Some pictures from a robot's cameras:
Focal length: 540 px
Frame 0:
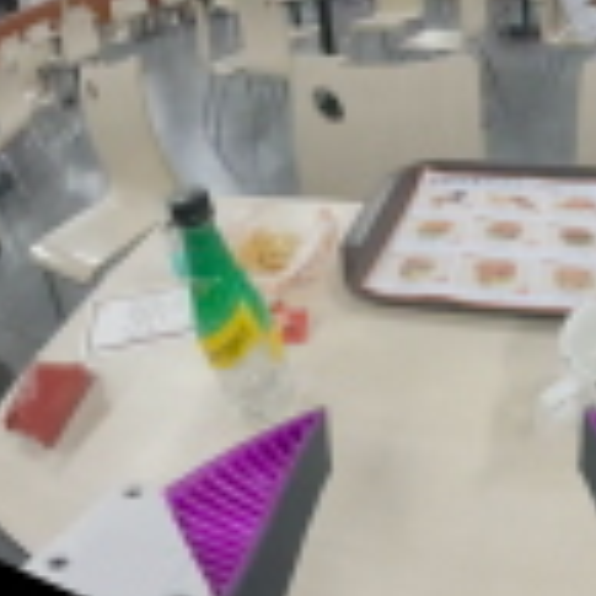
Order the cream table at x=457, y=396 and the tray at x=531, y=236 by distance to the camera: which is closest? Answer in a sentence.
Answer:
The nearer to the camera, of the cream table at x=457, y=396 and the tray at x=531, y=236, is the cream table.
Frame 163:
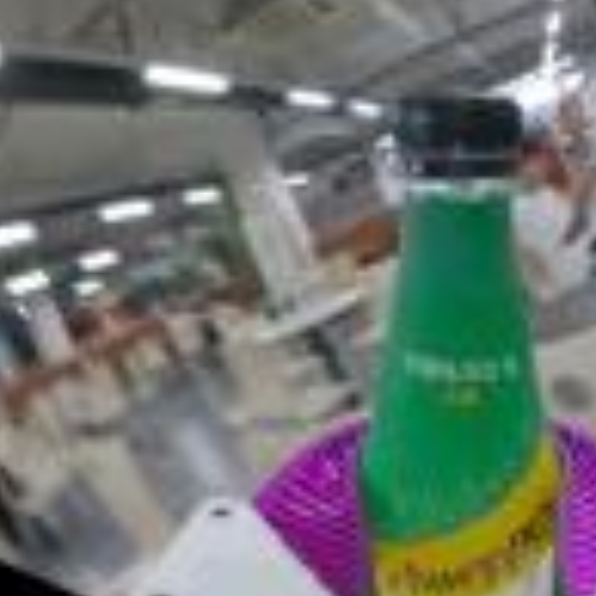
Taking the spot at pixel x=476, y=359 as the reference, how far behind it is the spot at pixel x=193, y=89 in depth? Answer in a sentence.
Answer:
The spot at pixel x=193, y=89 is more remote from the camera than the spot at pixel x=476, y=359 by 500.4 centimeters.
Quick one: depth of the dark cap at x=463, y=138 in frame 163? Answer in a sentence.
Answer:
The estimated depth of the dark cap at x=463, y=138 in frame 163 from the camera is 8.4 centimeters.
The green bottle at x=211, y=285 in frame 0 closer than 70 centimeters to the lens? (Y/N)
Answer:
Y
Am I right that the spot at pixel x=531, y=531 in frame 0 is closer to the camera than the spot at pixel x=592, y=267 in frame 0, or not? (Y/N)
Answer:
Y
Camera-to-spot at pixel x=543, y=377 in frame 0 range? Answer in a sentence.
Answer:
The picture puts the spot at pixel x=543, y=377 in frame 0 at a depth of 43.9 centimeters.
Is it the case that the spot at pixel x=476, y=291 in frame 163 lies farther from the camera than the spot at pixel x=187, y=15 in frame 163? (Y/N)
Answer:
N
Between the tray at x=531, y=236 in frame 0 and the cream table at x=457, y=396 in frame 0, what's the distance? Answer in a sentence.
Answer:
Between the tray at x=531, y=236 in frame 0 and the cream table at x=457, y=396 in frame 0, the distance is 24.5 centimeters.
